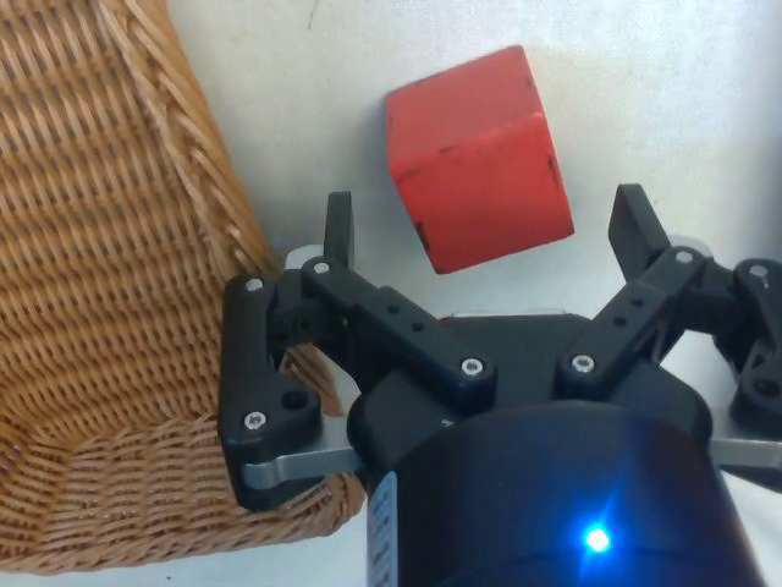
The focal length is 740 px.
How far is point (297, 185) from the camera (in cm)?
28.0
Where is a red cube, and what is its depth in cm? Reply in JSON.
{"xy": [478, 155], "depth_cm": 21.9}
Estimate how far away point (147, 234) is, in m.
0.283
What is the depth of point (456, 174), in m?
0.223
